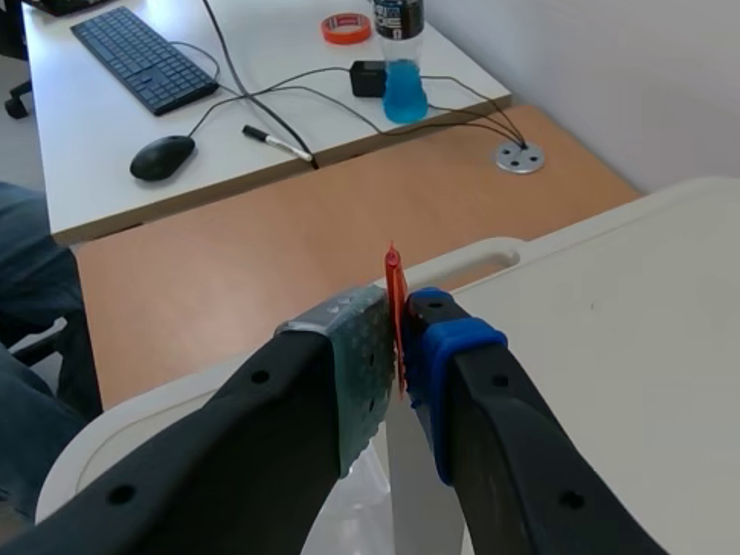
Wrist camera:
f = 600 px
Can you estimate how far the keyboard seen at (157, 72) is from the metal plate seen at (516, 159)? Measure in cm.
62.3
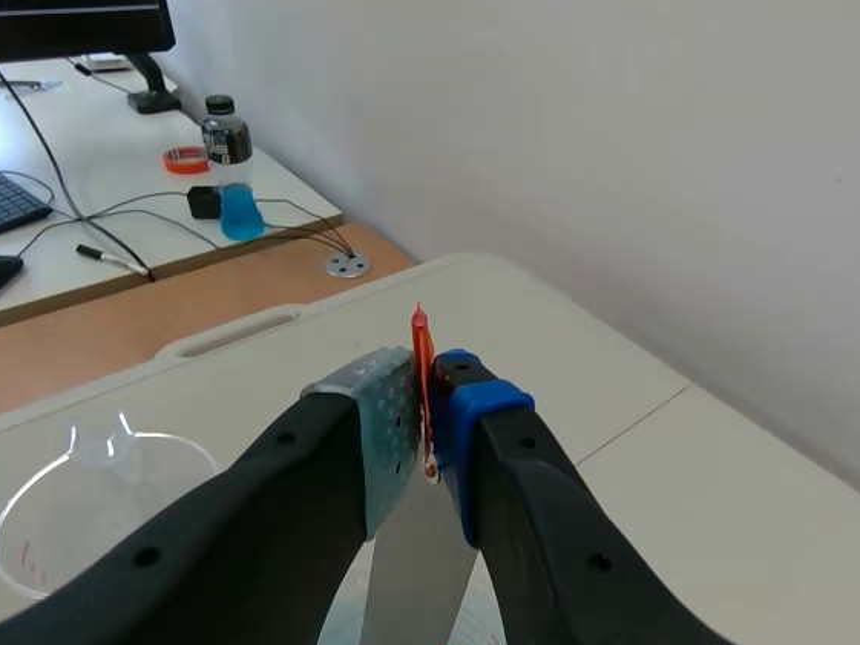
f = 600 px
Can you estimate how far the blue solution seen at (244, 224) is from the metal plate seen at (348, 267)? Measure in cm.
19.3
